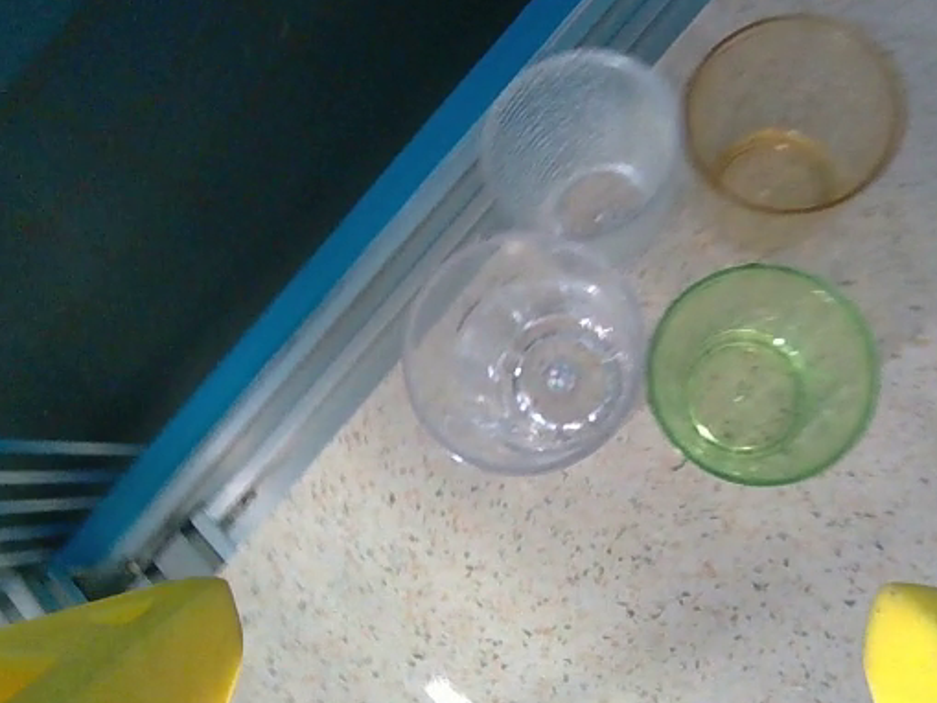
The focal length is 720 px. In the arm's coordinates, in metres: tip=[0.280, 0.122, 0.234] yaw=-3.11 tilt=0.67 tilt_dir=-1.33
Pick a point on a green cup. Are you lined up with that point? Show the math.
Green cup: pixel (763, 372)
Where the gripper would land if lowered straight down: (633, 528)
Gap right in the image: about 0.057 m
Gap up in the image: about 0.065 m
Image right, in the arm's axes = (cos(yaw), sin(yaw)) = (cos(-3.11), sin(-3.11)) = (-1.000, -0.032)
Image up, in the arm's axes = (-sin(yaw), cos(yaw)) = (0.032, -1.000)
Move = gap right * image right + gap up * image up = 0.057 * (-1.000, -0.032) + 0.065 * (0.032, -1.000) = (-0.055, -0.067) m
Target = tip + move = (0.280, 0.122) + (-0.055, -0.067) = (0.225, 0.055) m
Distance to move = sqrt((-0.055)^2 + (-0.067)^2) = 0.087 m
Lined up (within 0.02 m)? 0.087 >= 0.02, so no
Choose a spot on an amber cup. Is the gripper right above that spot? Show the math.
Amber cup: pixel (794, 113)
Where the gripper would land if lowered straight down: (633, 528)
Gap right in the image: about 0.077 m
Gap up in the image: about 0.184 m
Image right, in the arm's axes = (cos(yaw), sin(yaw)) = (cos(-3.11), sin(-3.11)) = (-1.000, -0.032)
Image up, in the arm's axes = (-sin(yaw), cos(yaw)) = (0.032, -1.000)
Move = gap right * image right + gap up * image up = 0.077 * (-1.000, -0.032) + 0.184 * (0.032, -1.000) = (-0.071, -0.186) m
Target = tip + move = (0.280, 0.122) + (-0.071, -0.186) = (0.209, -0.064) m
Distance to move = sqrt((-0.071)^2 + (-0.186)^2) = 0.199 m
Lined up (within 0.02 m)? 0.199 >= 0.02, so no
